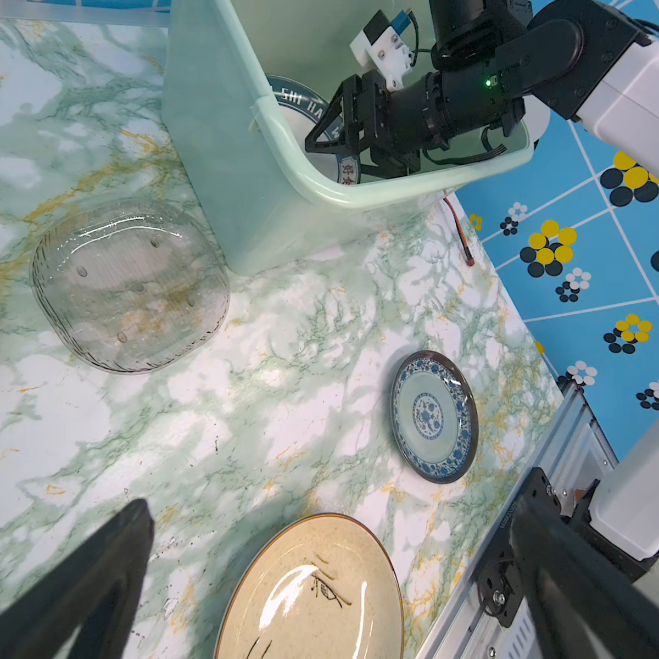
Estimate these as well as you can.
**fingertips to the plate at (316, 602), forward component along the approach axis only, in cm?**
12.6 centimetres

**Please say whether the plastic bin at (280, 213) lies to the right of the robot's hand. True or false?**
False

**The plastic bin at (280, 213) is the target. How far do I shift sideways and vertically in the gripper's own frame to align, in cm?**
3.4 centimetres left; 2.3 centimetres up

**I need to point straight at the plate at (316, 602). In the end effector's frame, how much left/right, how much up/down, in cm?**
0.8 centimetres left; 28.9 centimetres down

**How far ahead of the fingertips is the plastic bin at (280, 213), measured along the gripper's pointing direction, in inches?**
8.6 inches

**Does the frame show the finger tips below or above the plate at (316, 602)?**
Above

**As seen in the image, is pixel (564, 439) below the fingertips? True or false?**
False

